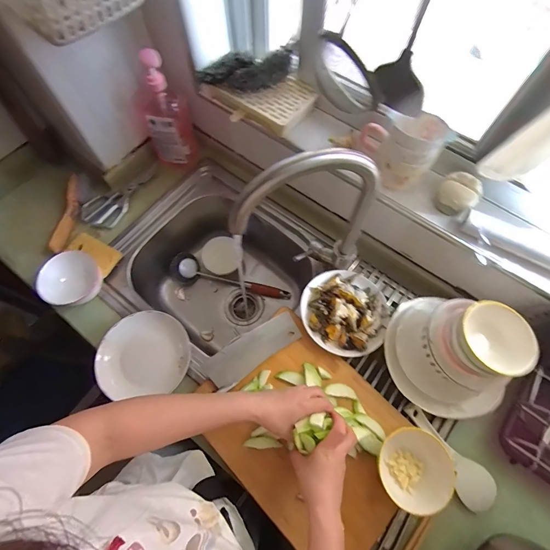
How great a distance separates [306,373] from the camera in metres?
0.588

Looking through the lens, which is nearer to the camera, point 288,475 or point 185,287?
point 288,475

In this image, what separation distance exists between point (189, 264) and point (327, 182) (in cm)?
45.5

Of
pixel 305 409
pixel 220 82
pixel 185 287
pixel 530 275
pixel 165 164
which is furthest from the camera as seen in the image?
pixel 185 287

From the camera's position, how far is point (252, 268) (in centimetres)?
108.3

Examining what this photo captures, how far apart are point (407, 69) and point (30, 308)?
131.0cm

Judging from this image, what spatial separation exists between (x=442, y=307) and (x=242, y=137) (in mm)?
540

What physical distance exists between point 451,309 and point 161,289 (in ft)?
2.329

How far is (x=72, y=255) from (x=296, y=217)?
477mm

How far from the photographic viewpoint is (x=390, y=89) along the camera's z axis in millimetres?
454

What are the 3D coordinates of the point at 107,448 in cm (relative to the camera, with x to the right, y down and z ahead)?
(-20.7, 21.4, 39.0)

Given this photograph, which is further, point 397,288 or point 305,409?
point 397,288

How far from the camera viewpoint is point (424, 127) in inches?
20.63

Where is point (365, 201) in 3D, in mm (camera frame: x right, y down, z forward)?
(139, -112, 483)

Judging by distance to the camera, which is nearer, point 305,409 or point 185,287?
point 305,409

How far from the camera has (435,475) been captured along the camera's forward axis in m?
0.492

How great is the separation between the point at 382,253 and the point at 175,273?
560 mm

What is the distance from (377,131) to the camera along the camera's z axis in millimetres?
598

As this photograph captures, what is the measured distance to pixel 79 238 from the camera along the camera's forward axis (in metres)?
0.713

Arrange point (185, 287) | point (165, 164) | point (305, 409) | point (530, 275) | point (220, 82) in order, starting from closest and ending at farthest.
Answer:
point (305, 409) → point (530, 275) → point (220, 82) → point (165, 164) → point (185, 287)

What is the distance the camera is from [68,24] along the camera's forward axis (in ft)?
1.487

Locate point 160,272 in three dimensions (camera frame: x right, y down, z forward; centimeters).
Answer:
(-31.8, -0.7, 87.4)

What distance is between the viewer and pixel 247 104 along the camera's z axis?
646 millimetres
